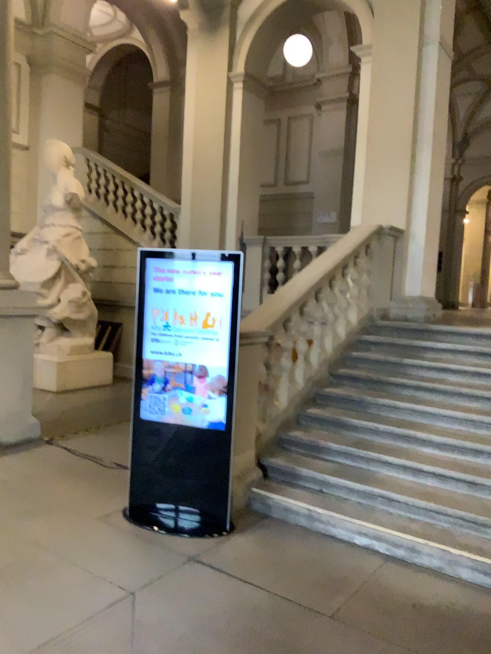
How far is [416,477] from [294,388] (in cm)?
133

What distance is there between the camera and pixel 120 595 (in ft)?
9.07

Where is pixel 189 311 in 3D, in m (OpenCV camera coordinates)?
(-0.38, -0.09, 3.61)

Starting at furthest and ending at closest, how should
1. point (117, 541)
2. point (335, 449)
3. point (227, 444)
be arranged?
1. point (335, 449)
2. point (227, 444)
3. point (117, 541)

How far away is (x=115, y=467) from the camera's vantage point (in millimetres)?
4582

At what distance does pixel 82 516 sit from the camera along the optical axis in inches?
144

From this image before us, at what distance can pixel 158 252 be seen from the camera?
3688mm

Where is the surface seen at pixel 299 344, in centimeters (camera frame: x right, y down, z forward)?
(46, 17, 478)

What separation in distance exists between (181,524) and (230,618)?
0.97 meters

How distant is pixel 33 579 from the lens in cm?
286

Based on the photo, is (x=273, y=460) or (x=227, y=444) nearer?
(x=227, y=444)

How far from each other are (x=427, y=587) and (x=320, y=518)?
0.81 metres

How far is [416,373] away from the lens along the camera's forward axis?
489cm

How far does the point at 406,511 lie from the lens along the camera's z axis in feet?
11.6

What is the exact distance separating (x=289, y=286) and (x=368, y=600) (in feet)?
8.44

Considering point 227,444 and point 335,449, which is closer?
point 227,444

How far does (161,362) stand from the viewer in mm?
3686

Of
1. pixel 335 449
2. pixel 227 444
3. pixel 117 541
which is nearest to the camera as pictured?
pixel 117 541

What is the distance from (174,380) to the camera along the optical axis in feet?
12.0

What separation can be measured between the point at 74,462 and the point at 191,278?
6.95 feet

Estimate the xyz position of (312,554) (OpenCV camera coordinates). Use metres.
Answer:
(0.39, 1.38, 3.30)

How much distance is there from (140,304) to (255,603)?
1956 millimetres
